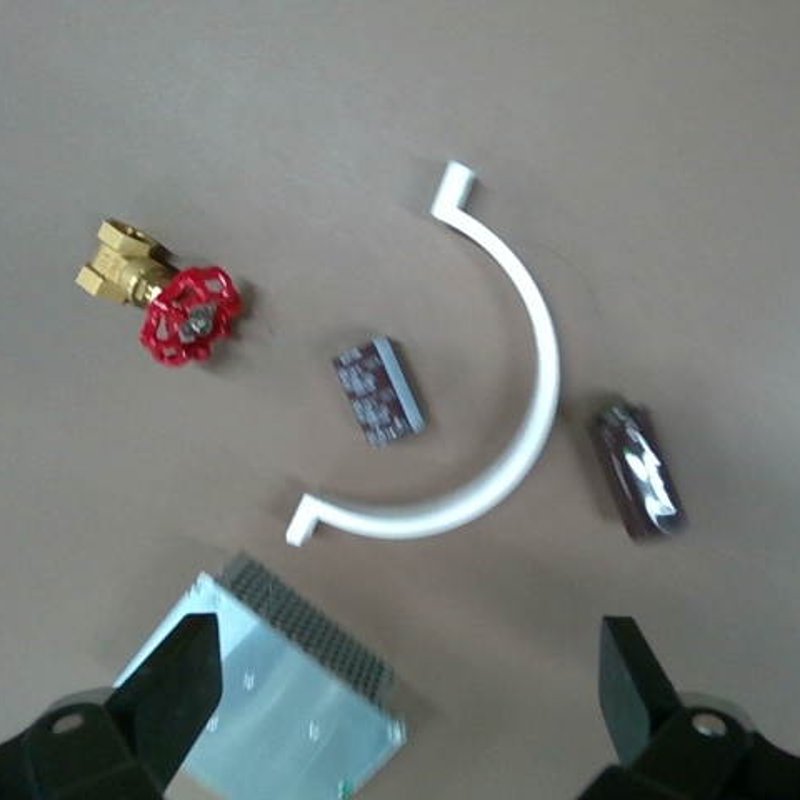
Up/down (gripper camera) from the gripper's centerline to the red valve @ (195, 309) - up
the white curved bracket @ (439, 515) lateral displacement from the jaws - right by 0.5 cm
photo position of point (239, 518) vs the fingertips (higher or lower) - higher
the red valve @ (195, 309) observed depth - 29.3 cm
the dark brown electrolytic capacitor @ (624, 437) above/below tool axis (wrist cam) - up by 3.6 cm
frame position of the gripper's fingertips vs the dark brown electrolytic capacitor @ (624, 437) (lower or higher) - lower
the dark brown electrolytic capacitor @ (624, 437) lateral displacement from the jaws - right by 9.1 cm
